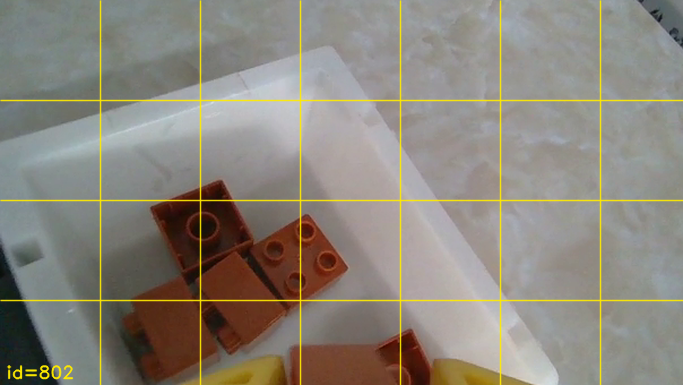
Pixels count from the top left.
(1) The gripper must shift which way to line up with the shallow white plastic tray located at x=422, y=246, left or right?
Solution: right
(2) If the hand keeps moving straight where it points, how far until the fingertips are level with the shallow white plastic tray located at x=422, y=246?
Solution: approximately 6.9 cm
